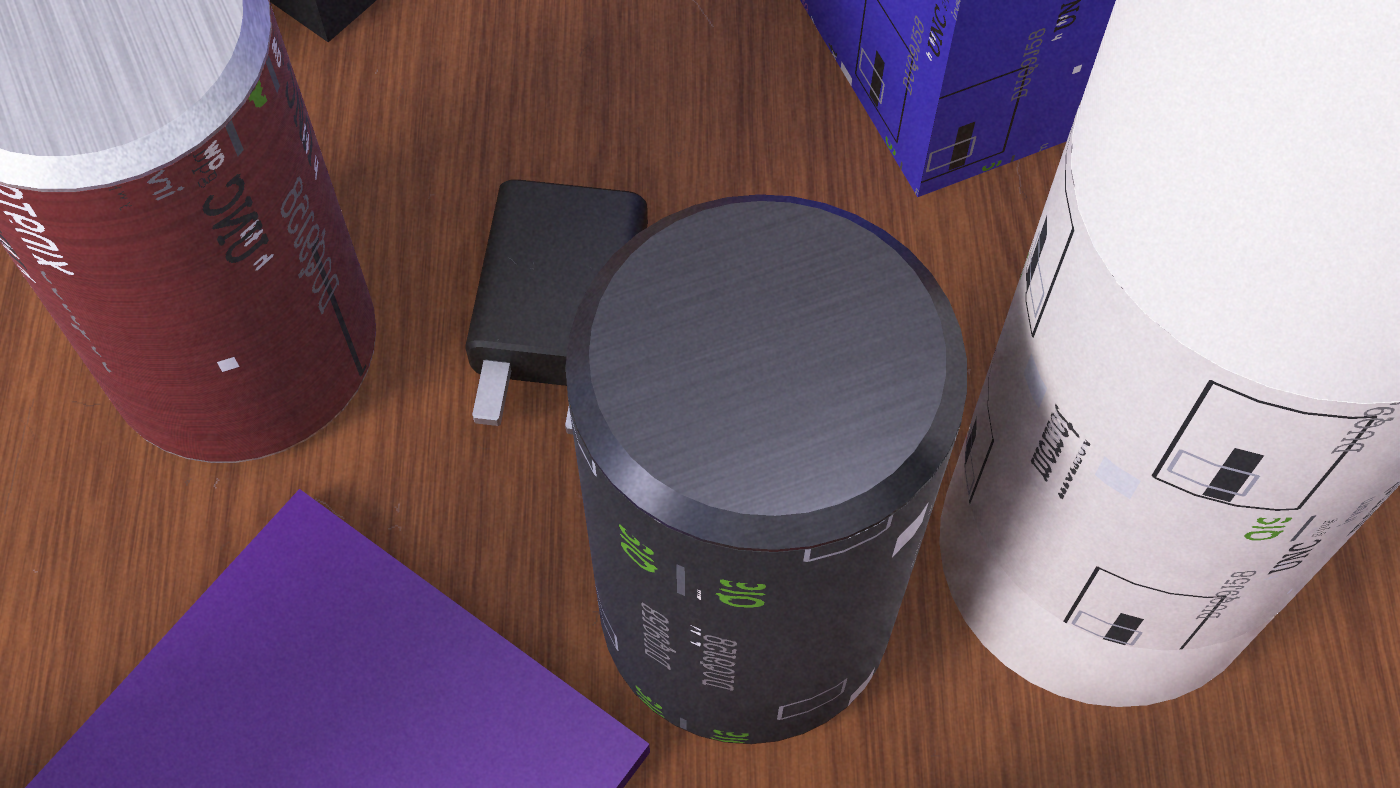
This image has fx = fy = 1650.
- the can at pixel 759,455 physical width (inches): 2.5
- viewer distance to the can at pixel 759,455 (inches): 10.2
